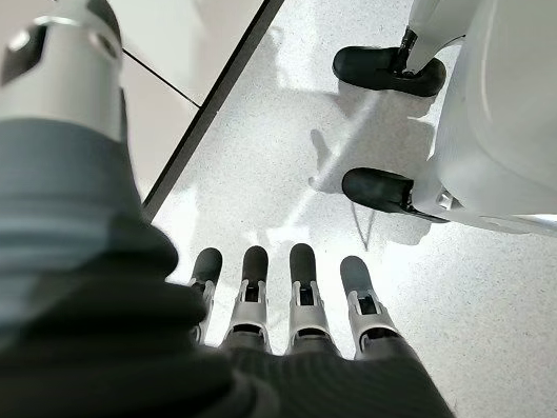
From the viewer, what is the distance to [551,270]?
0.536 m

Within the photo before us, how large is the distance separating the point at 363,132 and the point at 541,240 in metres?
0.317

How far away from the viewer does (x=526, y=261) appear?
1.765 feet

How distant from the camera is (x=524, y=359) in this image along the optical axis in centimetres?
53.1

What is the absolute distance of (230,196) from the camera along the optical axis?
57.0cm

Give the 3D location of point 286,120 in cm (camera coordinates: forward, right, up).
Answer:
(57.0, 1.5, 15.5)

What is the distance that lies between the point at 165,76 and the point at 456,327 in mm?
573

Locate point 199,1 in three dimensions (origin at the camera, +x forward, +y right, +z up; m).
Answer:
(0.424, -0.104, 0.273)

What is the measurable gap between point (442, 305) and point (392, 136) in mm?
281

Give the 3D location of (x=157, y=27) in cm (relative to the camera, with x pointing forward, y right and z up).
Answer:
(39.1, -14.7, 22.0)

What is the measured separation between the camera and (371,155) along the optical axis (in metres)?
0.555

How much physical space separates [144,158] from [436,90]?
474 mm

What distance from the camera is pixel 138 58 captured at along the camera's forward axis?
39.2 cm

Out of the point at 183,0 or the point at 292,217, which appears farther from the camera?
the point at 292,217

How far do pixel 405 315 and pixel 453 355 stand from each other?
0.286 feet

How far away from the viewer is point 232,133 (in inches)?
22.78

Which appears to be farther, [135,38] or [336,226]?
[336,226]

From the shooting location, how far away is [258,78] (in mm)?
581

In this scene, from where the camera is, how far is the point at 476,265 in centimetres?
54.2

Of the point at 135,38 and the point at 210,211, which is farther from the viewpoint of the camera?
the point at 210,211

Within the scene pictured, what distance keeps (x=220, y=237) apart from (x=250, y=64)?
0.315 m
